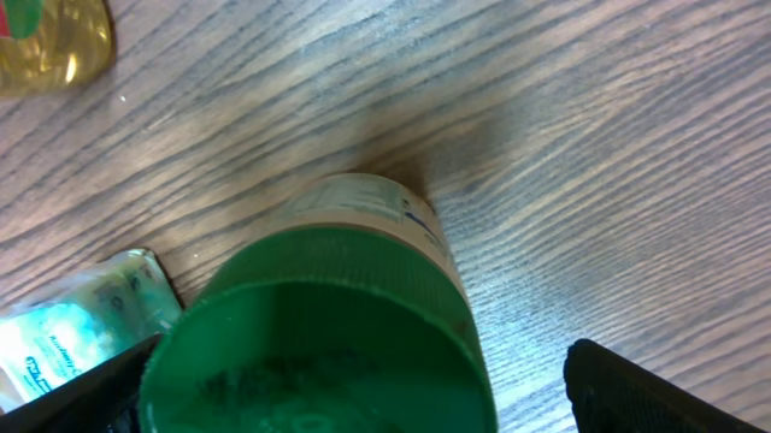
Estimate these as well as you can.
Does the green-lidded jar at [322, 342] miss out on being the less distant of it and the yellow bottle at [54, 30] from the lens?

no

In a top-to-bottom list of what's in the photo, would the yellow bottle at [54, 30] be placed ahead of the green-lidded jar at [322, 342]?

yes

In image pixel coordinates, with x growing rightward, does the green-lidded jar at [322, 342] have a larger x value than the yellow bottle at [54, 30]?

yes

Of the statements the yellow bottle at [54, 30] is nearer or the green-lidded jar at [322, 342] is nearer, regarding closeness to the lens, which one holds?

the green-lidded jar is nearer

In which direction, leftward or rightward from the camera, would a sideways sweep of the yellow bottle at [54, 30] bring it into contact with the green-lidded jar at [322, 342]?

rightward

